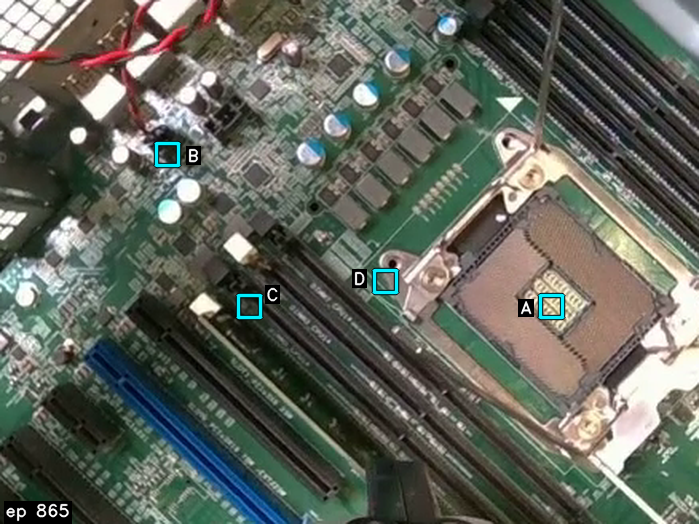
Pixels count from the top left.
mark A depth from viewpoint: 8 inches
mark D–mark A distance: 2 inches
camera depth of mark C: 8 inches
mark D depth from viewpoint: 8 inches
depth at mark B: 8 inches
